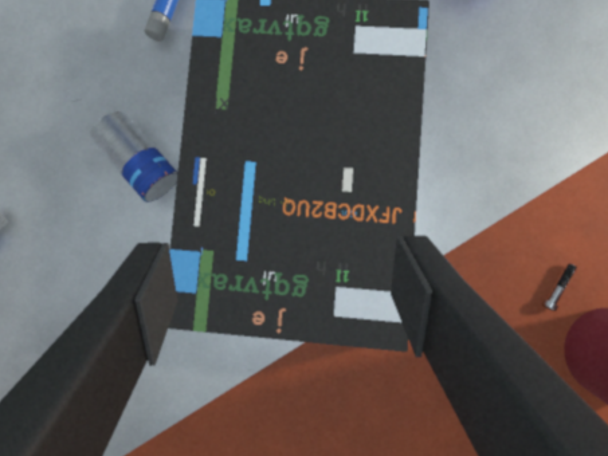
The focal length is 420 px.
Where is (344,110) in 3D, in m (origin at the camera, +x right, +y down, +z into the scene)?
(0.021, -0.062, 0.223)

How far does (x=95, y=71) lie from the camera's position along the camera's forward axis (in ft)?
0.87

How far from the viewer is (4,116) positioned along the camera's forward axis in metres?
0.27

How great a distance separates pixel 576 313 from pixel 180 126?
26.0 centimetres

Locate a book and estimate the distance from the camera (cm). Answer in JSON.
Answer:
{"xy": [298, 165], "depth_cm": 22.2}

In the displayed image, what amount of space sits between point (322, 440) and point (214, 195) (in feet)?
0.51

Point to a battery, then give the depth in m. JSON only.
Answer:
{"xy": [133, 156], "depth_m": 0.235}

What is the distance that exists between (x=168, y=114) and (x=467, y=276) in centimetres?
20.7

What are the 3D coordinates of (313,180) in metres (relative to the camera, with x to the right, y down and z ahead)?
(0.005, -0.025, 0.221)

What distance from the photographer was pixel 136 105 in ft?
0.87

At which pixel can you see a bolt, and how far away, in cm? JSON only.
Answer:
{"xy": [560, 289], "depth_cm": 24.3}

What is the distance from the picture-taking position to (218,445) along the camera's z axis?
0.818 feet

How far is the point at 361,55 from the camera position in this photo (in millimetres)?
225

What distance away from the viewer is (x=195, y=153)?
22.4 cm

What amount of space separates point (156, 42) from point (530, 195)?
0.817 ft

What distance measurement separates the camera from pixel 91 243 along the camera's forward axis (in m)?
0.26

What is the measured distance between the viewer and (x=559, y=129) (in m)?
0.26
